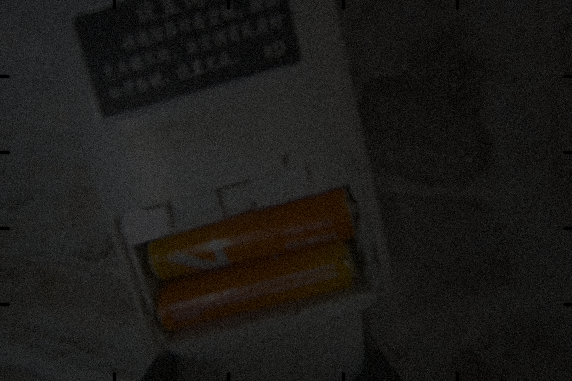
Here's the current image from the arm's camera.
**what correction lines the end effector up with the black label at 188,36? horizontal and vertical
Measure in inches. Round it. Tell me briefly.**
I'd say 1 inch left and 3 inches up.

